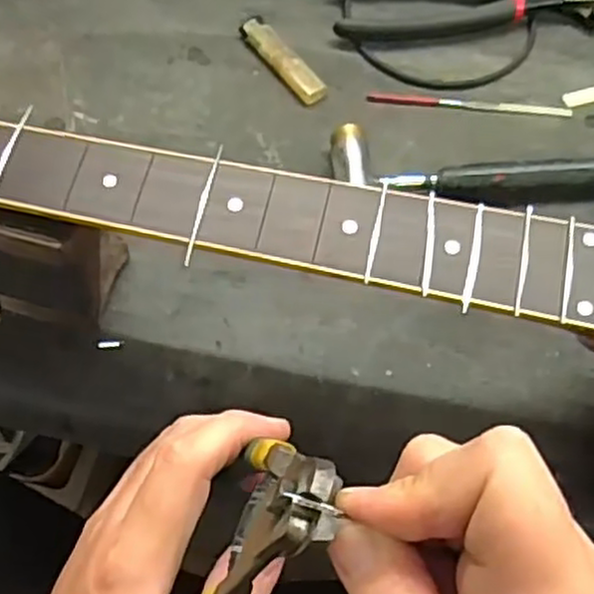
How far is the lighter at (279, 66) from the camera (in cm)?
51.2
